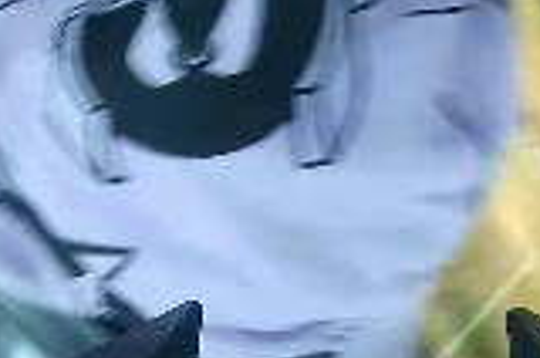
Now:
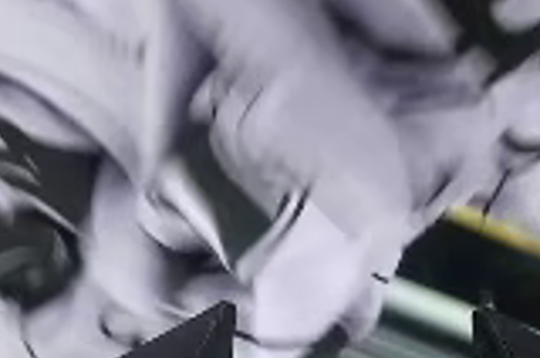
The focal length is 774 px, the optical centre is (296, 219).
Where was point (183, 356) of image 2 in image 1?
on the gripper
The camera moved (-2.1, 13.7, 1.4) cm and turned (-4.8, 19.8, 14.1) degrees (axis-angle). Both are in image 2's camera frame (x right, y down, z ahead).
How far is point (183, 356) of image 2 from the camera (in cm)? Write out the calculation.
Match in image 1: it moves with the camera, so can't triangulate
Estimated depth: about 14.1 cm
